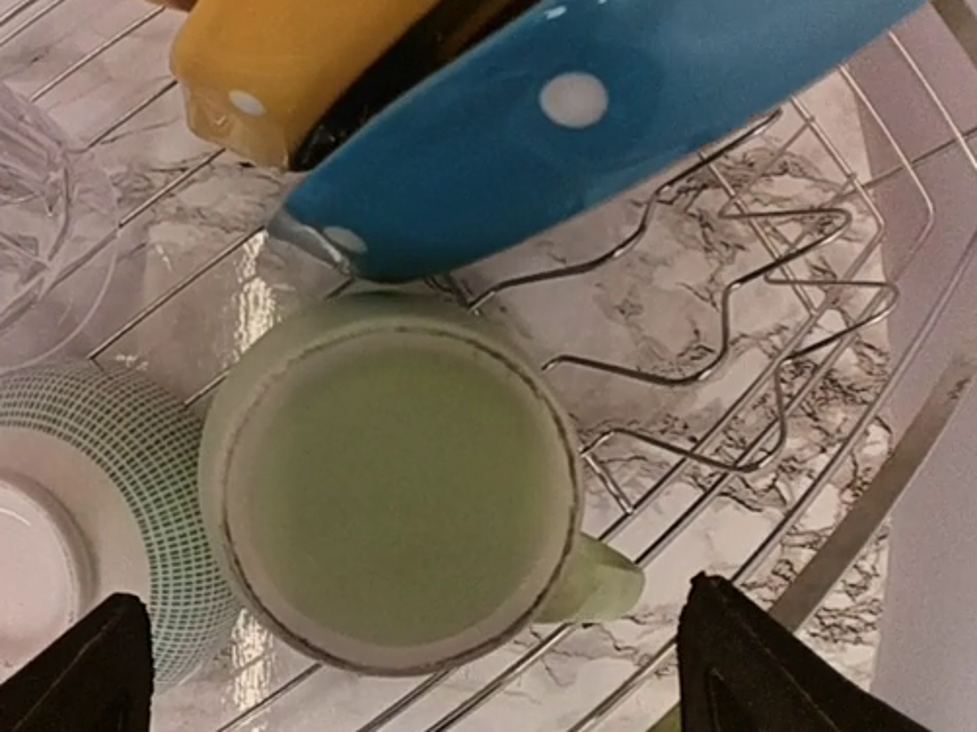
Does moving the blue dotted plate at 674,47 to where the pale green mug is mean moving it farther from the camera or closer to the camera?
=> Farther.
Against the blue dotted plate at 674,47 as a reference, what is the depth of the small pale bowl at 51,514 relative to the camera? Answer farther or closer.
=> Farther.
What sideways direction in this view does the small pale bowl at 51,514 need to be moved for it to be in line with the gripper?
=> Right.
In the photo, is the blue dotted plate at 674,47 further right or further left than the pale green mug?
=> Right.
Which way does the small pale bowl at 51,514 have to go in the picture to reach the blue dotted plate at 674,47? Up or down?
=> Up.
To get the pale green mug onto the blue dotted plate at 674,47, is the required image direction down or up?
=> Up.
